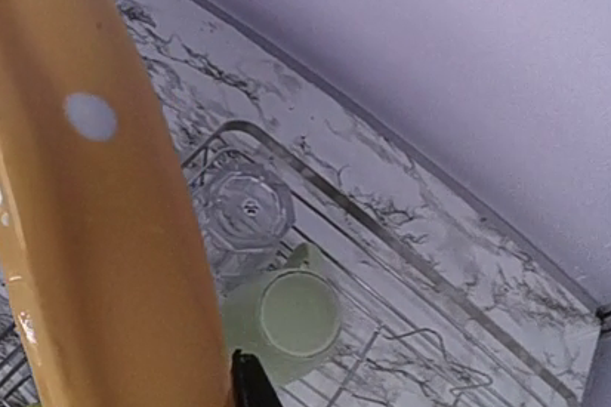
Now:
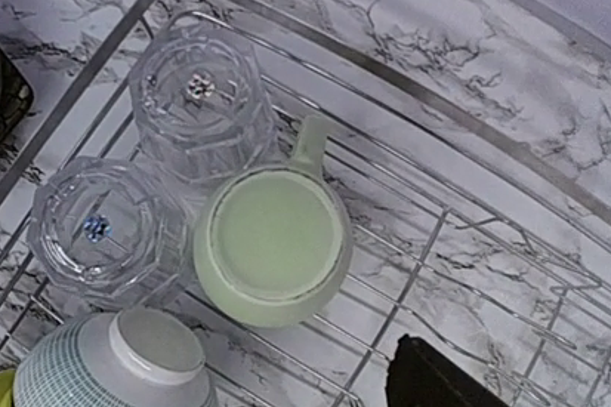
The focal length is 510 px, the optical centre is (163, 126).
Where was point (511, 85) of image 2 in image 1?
[433, 244]
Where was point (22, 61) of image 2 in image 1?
hidden
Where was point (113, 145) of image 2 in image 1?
hidden
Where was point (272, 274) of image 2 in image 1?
[297, 339]
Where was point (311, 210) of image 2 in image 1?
[324, 301]
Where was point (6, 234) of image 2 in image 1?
hidden
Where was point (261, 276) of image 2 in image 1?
[290, 339]
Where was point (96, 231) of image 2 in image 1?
hidden
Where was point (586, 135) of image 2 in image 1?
[483, 288]
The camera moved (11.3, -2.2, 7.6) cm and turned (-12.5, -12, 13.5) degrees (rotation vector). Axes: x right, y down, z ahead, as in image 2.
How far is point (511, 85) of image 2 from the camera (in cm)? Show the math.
In image 1: (433, 244)
Lens distortion: too large to triangulate
Depth ~ 32.9 cm
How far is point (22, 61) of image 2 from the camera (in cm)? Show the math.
In image 1: hidden, so can't triangulate
Depth ~ 39.6 cm
